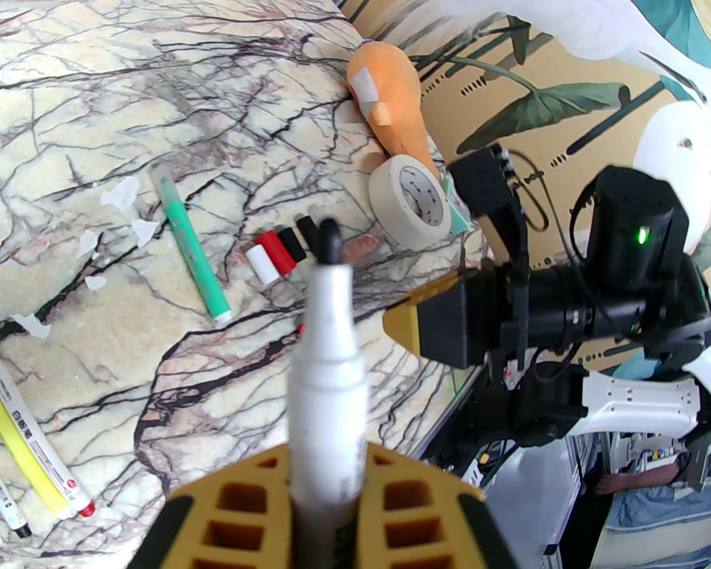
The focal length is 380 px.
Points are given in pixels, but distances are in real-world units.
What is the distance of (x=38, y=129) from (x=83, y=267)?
13.1 centimetres

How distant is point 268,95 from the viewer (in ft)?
1.25

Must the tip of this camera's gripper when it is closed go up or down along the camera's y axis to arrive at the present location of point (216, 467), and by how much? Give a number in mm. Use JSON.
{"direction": "down", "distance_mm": 91}

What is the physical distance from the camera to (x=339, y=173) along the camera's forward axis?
40.5 centimetres

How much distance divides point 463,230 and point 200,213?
36.9 cm

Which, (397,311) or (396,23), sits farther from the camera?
(396,23)

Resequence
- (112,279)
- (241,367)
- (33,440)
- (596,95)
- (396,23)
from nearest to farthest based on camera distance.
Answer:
(33,440), (112,279), (241,367), (596,95), (396,23)

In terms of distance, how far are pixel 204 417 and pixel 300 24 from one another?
1.810ft

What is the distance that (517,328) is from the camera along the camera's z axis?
19.8cm

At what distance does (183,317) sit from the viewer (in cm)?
25.2

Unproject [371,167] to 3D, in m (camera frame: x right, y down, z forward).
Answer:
(0.059, -0.131, 0.445)

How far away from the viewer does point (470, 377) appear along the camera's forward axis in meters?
0.44

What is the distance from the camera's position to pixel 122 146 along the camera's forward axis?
0.850ft

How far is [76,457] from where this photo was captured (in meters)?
0.17

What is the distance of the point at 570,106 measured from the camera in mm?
454

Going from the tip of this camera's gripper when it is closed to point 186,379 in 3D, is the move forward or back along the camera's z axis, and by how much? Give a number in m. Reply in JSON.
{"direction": "forward", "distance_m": 0.147}

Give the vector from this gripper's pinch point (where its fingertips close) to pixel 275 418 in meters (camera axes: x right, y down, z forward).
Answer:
(-0.032, 0.065, 0.177)

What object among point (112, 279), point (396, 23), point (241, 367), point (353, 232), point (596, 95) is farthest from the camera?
point (396, 23)

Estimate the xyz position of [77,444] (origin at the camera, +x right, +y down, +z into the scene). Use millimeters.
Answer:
(-157, 109, 175)

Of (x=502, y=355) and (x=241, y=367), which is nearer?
(x=502, y=355)

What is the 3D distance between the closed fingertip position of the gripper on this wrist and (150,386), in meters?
0.17

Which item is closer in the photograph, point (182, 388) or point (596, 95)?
point (182, 388)

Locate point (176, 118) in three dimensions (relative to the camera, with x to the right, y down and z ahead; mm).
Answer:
(-135, -142, 299)

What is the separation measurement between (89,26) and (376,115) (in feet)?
1.19

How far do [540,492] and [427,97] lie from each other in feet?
2.51

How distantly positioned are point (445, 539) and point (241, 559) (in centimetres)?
3.4

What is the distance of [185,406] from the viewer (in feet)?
0.76
